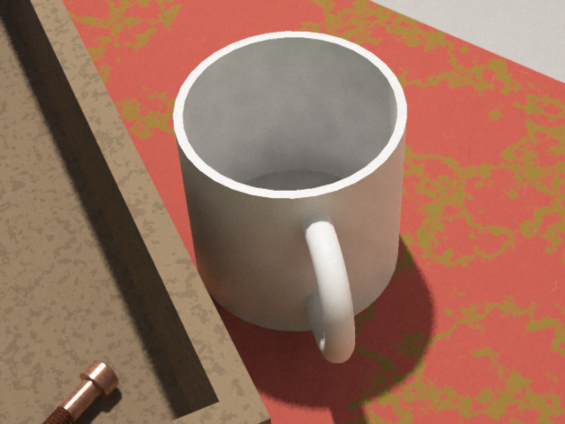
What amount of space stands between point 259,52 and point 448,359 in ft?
0.426

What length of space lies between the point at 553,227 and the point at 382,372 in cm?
9.5

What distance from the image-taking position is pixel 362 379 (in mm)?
402

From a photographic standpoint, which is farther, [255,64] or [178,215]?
[178,215]

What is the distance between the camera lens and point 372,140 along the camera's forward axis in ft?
1.397

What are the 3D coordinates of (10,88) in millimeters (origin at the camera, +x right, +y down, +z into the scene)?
(-120, -54, 500)

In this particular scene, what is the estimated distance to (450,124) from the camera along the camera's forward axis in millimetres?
480

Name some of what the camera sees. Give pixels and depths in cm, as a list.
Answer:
- mug (294,142): 44.9 cm

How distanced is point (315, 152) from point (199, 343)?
14.5 centimetres

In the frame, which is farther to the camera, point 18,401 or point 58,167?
point 58,167

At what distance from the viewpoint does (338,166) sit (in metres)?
0.453

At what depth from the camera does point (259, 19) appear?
52.8 cm

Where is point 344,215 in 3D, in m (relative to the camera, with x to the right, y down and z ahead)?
(0.020, 0.001, 0.371)

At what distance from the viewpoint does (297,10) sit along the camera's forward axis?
531 mm

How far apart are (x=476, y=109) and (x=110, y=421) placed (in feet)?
0.677

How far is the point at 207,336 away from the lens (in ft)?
1.072

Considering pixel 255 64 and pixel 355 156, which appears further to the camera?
pixel 355 156

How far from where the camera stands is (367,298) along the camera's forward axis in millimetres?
417
